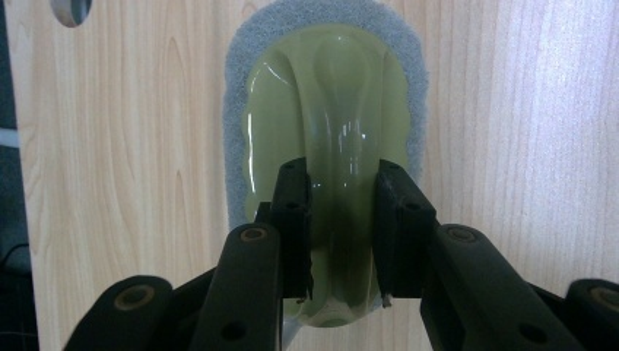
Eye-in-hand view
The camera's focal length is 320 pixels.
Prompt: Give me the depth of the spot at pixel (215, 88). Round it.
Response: roughly 22cm

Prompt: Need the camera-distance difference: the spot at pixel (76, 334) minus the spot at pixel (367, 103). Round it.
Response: roughly -5cm

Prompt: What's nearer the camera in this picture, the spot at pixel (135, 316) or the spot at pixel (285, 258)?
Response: the spot at pixel (135, 316)

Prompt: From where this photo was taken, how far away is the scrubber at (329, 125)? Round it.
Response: roughly 10cm

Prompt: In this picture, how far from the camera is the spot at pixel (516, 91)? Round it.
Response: roughly 16cm

